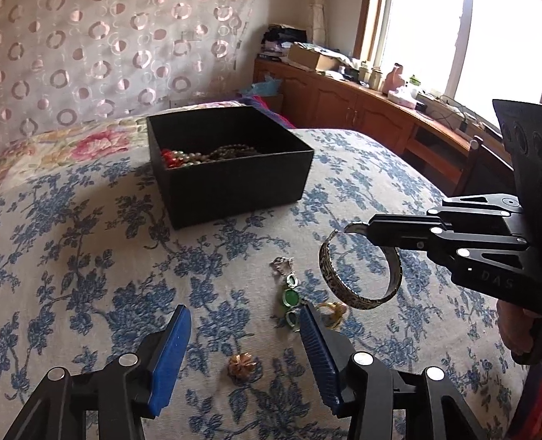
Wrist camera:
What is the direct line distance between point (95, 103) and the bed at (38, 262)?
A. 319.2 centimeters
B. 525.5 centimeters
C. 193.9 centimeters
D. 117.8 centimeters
C
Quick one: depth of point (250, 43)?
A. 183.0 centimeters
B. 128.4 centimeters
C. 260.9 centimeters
A
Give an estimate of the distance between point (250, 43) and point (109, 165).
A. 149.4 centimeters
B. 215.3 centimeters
B
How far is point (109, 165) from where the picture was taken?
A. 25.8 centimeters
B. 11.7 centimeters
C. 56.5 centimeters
A
